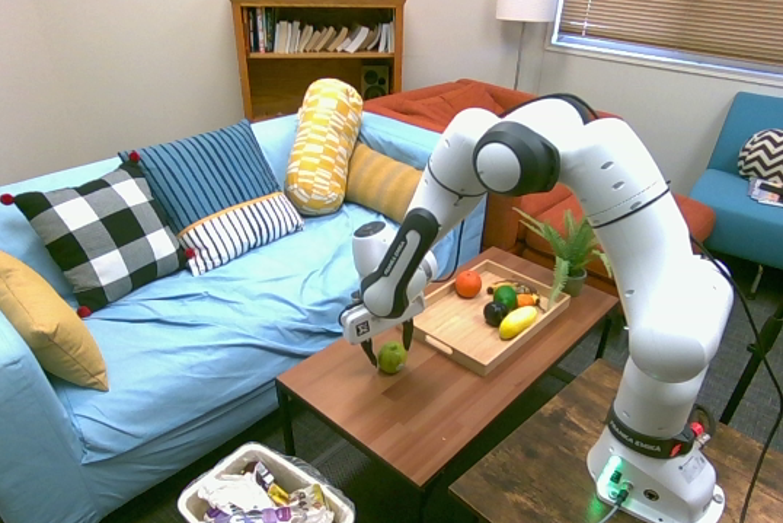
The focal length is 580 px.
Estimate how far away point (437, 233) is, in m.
0.970
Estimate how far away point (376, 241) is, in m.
1.135
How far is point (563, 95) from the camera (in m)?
0.859
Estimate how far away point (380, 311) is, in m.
1.086
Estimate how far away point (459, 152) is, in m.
0.891
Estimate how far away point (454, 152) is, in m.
0.896
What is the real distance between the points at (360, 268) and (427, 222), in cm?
25.7
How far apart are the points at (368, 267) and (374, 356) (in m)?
0.248
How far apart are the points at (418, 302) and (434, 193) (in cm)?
39.0
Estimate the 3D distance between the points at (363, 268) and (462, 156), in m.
0.358
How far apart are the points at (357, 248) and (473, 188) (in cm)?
30.7
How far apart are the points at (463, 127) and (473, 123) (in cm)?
1.6
